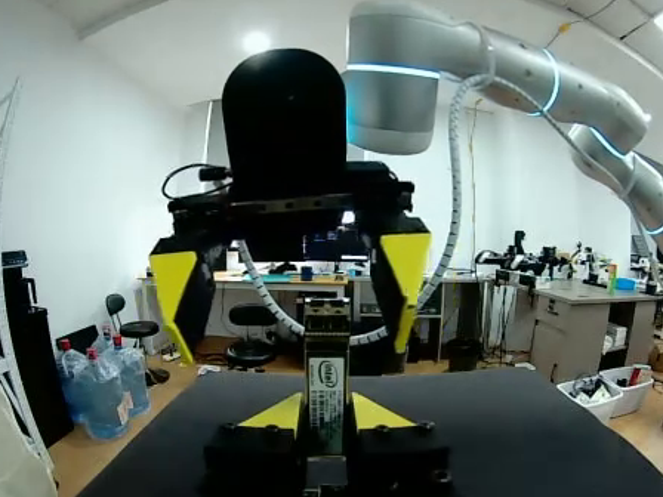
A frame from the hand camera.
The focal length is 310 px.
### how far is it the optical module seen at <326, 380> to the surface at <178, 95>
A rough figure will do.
About 3.5 meters apart.

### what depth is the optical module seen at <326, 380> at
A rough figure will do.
The optical module seen at <326, 380> sits about 0.1 meters away.

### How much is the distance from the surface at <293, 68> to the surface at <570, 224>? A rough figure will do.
Somewhere around 3.5 meters.

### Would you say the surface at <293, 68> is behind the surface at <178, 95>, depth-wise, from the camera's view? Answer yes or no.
no

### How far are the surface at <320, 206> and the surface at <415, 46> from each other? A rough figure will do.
approx 0.2 meters

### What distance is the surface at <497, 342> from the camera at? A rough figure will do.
2.3 meters.

